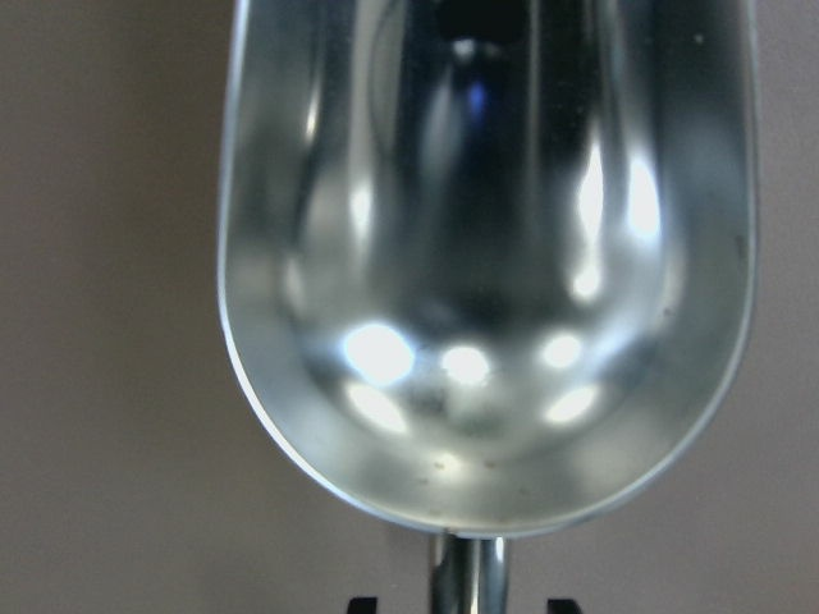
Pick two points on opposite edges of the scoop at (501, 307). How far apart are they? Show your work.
Actual size: about 12.1 cm
Opposite edges: (220, 307), (750, 307)
Size in pixels = 750 - 220 = 530 px
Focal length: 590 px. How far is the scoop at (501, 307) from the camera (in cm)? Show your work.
Distance from the camera = focal length * actual size / size in pixels = 590 * 12.1 / 530 = 13.5 cm
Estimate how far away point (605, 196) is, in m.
0.14
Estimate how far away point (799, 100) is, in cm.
13.1
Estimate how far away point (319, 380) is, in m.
0.14
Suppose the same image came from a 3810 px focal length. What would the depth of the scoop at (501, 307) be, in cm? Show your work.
Distance from the camera = focal length * actual size / size in pixels = 3810 * 12.1 / 530 = 87.0 cm
